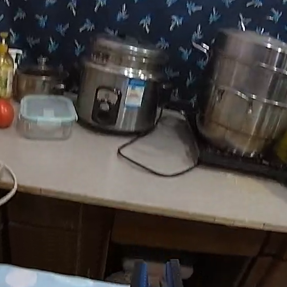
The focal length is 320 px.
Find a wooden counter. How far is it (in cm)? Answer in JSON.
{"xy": [156, 191], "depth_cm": 69.0}
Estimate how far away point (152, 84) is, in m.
0.852
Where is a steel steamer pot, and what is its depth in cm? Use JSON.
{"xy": [252, 97], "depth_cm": 74.9}
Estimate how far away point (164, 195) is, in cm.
68.3
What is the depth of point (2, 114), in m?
0.771
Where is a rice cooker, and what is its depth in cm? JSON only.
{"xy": [122, 87], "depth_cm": 81.3}
